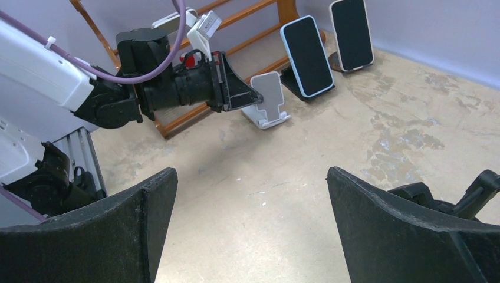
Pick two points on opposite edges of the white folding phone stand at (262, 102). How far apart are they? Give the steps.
Actual size ≈ 10.5 cm
Edges: (256, 76), (269, 127)
Size in the image = sqrt((269 - 256)^2 + (127 - 76)^2) = 53 px
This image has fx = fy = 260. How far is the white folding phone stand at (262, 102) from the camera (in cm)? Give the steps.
Depth = focal length * actual size / size in the image = 260 * 10.5 / 53 = 51.5 cm
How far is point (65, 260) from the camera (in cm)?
6.2
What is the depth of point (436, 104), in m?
0.480
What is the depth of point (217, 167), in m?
0.499
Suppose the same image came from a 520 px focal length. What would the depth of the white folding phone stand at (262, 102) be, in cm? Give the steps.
Depth = focal length * actual size / size in the image = 520 * 10.5 / 53 = 103.0 cm
